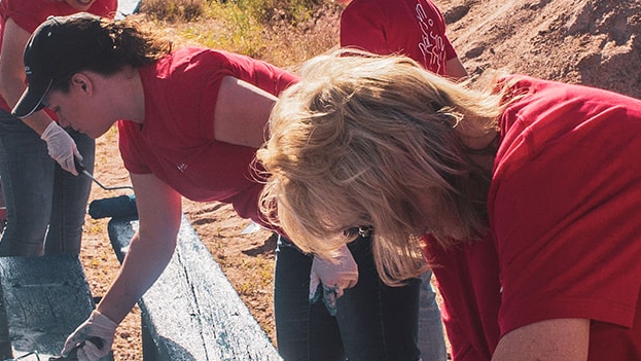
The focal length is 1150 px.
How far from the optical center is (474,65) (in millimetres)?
8058

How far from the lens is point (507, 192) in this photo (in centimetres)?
134

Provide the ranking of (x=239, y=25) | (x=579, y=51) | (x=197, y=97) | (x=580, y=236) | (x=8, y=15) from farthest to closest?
(x=239, y=25) > (x=579, y=51) > (x=8, y=15) > (x=197, y=97) > (x=580, y=236)

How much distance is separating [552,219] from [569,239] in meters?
0.03

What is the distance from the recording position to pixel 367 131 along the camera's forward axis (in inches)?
55.8

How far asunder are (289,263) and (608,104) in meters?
1.39

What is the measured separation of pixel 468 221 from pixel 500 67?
249 inches

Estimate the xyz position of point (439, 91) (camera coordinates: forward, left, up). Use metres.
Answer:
(1.47, -0.15, 0.11)

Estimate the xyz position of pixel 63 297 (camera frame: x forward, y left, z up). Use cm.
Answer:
(327, 73, -33)

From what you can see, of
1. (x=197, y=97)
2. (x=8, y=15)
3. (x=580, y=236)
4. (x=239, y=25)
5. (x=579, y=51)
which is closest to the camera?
(x=580, y=236)

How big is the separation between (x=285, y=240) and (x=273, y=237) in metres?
3.37

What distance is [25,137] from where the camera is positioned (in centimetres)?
385

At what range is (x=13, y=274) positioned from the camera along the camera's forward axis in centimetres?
345

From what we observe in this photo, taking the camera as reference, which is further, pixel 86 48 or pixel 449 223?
pixel 86 48

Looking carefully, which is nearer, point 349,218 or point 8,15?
point 349,218

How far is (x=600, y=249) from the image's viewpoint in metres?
1.28

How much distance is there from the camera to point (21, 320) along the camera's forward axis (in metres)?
3.11

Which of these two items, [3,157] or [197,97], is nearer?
[197,97]

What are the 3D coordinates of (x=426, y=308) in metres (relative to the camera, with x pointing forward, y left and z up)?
(3.43, -0.32, -0.38)

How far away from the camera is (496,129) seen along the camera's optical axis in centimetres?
146

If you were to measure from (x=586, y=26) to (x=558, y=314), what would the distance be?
263 inches

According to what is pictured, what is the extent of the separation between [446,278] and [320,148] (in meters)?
0.35

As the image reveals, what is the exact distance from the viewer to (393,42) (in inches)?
139
